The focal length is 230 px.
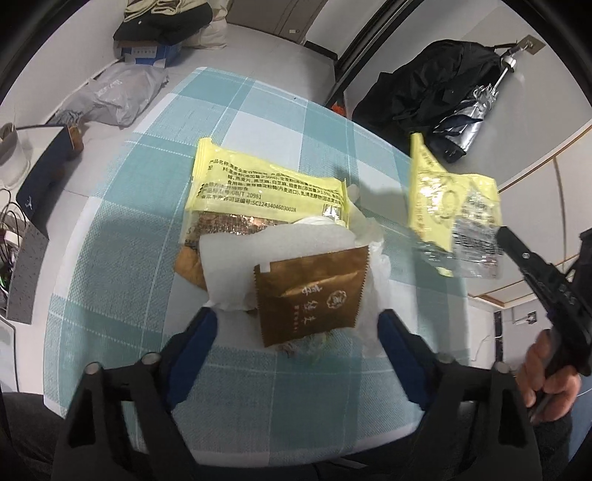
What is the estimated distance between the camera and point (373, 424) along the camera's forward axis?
17.7cm

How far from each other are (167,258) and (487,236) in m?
0.279

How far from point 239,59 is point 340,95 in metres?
0.751

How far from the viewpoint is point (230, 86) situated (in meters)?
0.245

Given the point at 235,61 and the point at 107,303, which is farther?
the point at 235,61

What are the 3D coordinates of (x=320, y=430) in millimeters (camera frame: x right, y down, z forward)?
(21, 159, 155)

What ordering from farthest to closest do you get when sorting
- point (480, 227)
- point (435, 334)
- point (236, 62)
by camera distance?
point (236, 62)
point (435, 334)
point (480, 227)

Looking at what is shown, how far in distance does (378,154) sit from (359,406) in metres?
0.353

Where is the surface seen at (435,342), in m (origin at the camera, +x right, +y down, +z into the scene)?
(0.189, 0.124, 0.251)

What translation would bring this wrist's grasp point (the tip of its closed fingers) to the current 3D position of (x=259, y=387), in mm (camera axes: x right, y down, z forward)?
(-27, 68, 19)

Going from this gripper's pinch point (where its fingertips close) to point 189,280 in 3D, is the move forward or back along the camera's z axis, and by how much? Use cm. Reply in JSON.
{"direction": "forward", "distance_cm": 2.2}

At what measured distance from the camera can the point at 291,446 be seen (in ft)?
0.459

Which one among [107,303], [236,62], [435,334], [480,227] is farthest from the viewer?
[236,62]

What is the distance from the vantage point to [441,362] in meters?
0.069

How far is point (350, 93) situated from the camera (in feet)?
3.463

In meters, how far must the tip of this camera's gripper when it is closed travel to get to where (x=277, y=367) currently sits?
0.065

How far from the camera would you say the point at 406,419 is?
0.638 ft

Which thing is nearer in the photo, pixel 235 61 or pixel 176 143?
pixel 176 143

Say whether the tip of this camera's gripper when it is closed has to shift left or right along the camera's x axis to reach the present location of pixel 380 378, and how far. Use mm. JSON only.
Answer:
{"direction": "right", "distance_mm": 87}

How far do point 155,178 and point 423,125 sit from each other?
549mm

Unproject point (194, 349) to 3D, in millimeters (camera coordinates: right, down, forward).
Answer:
(-42, 41, 82)

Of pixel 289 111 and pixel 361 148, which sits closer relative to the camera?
pixel 289 111

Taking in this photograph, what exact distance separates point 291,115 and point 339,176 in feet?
0.360

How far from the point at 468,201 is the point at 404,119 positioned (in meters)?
0.393

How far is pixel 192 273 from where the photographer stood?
0.153 meters

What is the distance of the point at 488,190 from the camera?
0.162m

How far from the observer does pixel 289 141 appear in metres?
0.249
